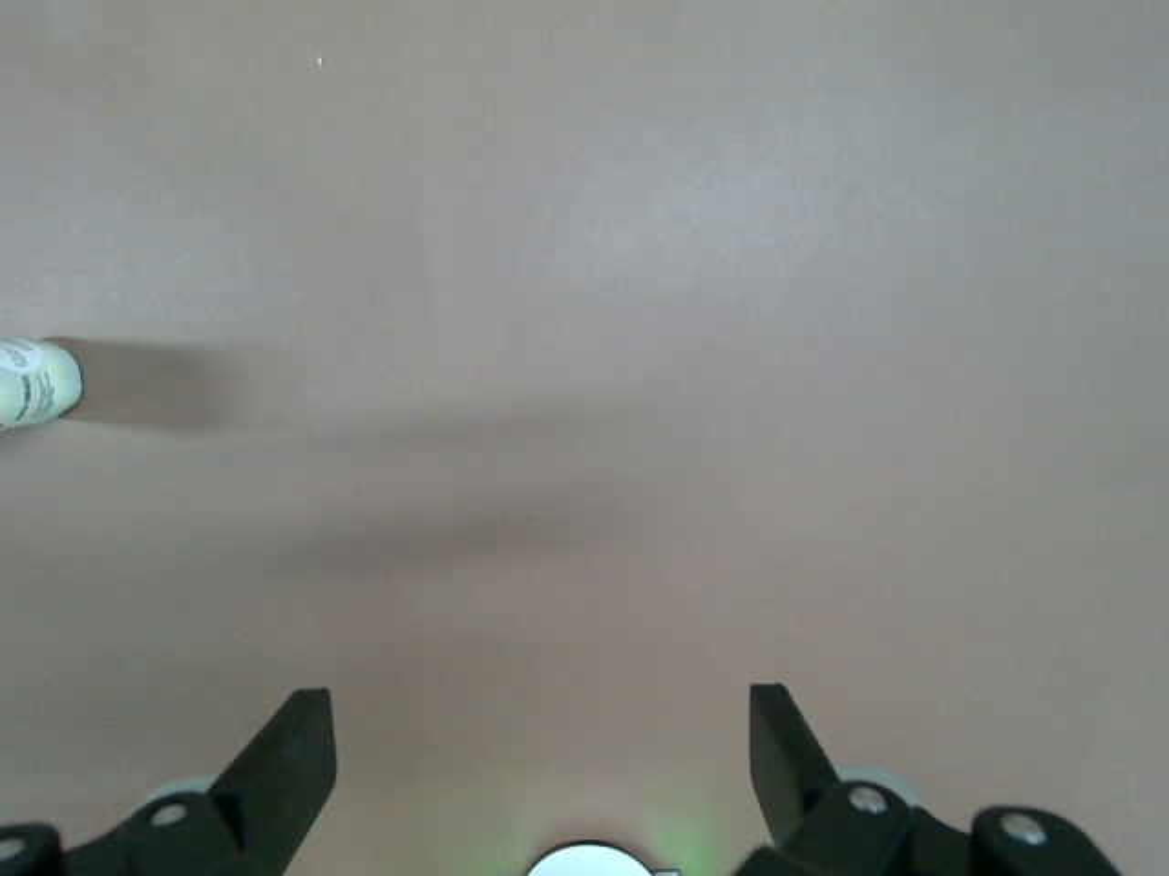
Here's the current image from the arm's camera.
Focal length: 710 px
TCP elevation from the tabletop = 47.6 centimeters
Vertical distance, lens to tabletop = 62.4 centimeters
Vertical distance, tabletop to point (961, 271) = 0.0 centimeters
